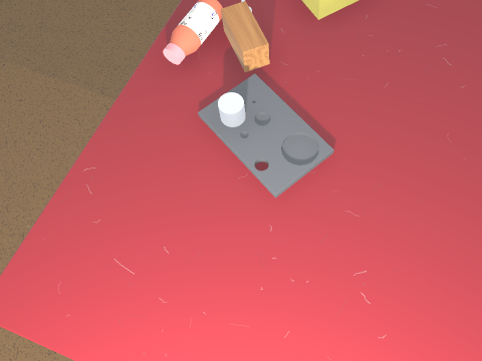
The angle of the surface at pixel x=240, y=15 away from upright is 90°.
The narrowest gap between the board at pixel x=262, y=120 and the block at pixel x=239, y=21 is 0.6 inches.
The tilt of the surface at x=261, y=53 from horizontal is 90°.
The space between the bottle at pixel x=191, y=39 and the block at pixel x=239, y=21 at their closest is 0.3 inches.
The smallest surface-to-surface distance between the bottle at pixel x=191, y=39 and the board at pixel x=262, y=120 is 3.2 inches.
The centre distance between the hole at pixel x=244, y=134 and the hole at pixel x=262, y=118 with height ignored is 1.4 inches.
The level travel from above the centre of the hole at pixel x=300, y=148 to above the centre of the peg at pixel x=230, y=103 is 4.2 inches.
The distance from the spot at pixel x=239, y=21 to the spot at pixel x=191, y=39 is 3.0 inches.
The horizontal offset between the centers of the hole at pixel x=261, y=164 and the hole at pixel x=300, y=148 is 2.3 inches.
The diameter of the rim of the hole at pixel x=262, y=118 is 0.9 inches.
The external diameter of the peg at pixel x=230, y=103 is 1.4 inches.
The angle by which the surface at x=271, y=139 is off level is 0°.
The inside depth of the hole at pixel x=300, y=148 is 0.2 inches.
